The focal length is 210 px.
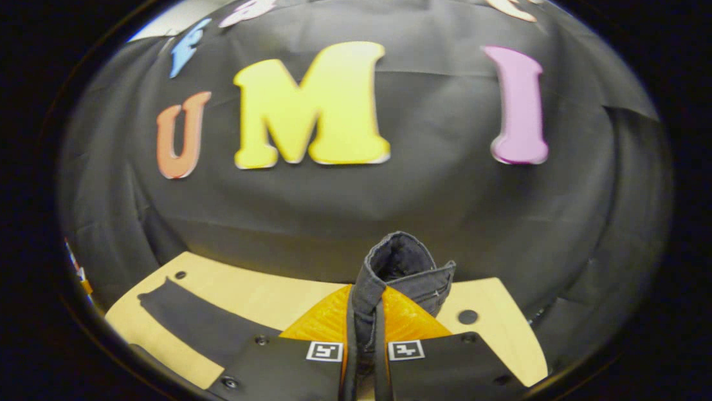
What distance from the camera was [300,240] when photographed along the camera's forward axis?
0.45 m

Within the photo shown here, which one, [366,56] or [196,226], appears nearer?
[366,56]

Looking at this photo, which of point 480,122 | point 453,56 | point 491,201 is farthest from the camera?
point 491,201

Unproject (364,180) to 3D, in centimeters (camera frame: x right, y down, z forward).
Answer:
(1.5, -4.1, 37.2)

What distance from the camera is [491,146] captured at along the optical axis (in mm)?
325

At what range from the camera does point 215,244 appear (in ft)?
1.56

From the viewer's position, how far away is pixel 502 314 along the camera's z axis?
0.970 feet

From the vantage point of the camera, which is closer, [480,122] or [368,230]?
[480,122]

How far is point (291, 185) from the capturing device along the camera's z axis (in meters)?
0.40

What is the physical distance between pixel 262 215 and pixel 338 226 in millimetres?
176

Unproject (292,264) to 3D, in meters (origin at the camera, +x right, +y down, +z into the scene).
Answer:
(-0.162, 0.184, 0.487)

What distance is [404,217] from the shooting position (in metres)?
0.39

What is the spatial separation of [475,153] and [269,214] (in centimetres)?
44.8

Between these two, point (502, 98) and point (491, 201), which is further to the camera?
point (491, 201)

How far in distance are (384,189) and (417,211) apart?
8.2cm

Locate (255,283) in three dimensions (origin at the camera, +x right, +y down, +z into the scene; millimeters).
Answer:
(-275, 254, 469)

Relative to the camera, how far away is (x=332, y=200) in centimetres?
39.7

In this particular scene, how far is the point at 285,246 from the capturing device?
18.17 inches

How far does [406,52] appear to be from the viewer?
0.844 feet

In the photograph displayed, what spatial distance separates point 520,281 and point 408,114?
0.61m

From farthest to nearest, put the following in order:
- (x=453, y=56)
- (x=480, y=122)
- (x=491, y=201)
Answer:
(x=491, y=201) → (x=480, y=122) → (x=453, y=56)

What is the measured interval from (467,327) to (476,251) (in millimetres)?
209

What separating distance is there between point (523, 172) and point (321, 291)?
0.58m
